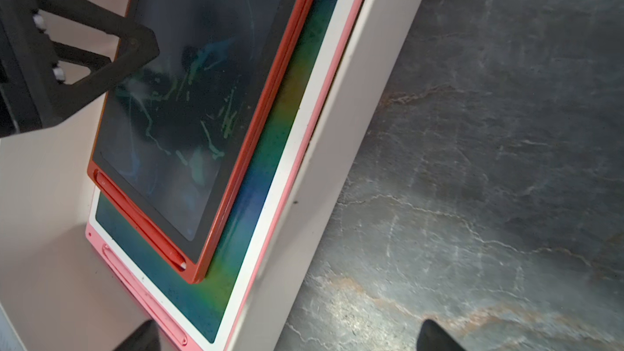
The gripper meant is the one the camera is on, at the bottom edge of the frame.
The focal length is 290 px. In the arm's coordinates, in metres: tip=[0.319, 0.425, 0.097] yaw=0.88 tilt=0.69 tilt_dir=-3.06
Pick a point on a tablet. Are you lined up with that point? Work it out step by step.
Tablet: pixel (195, 313)
Where the gripper would land if lowered vertically: (361, 269)
Offset right in the image ≈ -0.112 m
Offset up in the image ≈ -0.042 m
Image right, in the arm's axes = (cos(yaw), sin(yaw)) = (cos(0.88), sin(0.88)) = (0.637, 0.771)
Image up, in the arm's axes = (-sin(yaw), cos(yaw)) = (-0.771, 0.637)
Move = offset right × image right + offset up × image up = -0.112 × (0.637, 0.771) + (-0.042) × (-0.771, 0.637) = (-0.039, -0.113) m
New position = tip + move = (0.319, 0.425) + (-0.039, -0.113) = (0.280, 0.312) m
Distance to move = √((-0.039)² + (-0.113)²) = 0.120 m
Lined up (within 0.02 m)? 0.120 ≥ 0.02, so no
